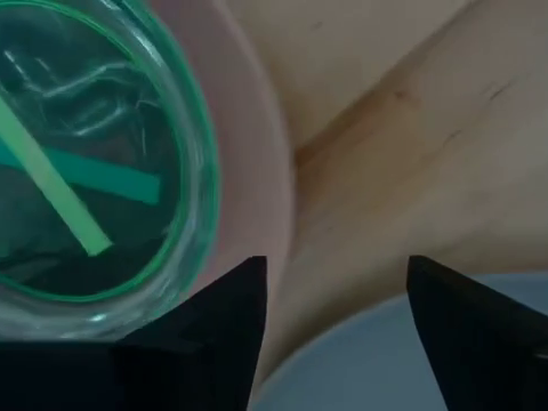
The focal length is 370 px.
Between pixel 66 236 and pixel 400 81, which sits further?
pixel 66 236

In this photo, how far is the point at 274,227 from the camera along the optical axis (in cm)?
15.0

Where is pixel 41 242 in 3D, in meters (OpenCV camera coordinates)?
(-0.102, 0.016, 0.172)

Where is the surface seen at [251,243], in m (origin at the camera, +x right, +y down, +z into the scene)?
(-0.009, 0.016, 0.154)

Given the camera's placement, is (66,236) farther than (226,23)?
Yes

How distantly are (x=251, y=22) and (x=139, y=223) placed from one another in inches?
3.62

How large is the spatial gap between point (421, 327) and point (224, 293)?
0.052 metres

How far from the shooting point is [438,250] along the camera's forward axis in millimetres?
143

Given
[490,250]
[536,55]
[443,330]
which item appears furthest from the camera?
[490,250]

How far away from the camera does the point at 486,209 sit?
0.443 ft

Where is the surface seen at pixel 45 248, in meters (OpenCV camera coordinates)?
(-0.101, 0.019, 0.172)

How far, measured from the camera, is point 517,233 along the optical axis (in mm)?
135

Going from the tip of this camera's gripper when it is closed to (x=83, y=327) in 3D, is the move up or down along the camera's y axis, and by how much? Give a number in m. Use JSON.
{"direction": "down", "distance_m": 0.035}

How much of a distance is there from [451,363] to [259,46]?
11.8cm

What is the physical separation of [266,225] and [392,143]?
5.9 cm

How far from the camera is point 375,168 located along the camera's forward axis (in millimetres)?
139

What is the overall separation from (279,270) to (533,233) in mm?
102

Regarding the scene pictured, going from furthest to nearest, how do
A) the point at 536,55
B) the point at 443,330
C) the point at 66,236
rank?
the point at 66,236 → the point at 536,55 → the point at 443,330

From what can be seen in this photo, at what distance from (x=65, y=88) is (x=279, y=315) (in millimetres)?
127

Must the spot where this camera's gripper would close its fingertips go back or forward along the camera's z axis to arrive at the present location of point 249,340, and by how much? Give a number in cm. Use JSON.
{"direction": "back", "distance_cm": 2.4}

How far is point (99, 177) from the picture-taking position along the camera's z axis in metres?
0.159

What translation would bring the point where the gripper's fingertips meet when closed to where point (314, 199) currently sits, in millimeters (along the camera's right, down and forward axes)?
(-4, -23, 40)

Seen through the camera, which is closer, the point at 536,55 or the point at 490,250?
the point at 536,55

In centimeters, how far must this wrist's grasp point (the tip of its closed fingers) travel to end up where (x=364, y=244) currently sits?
4.4

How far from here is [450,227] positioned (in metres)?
0.140

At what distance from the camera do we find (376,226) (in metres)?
0.146

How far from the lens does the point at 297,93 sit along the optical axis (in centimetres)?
13.8
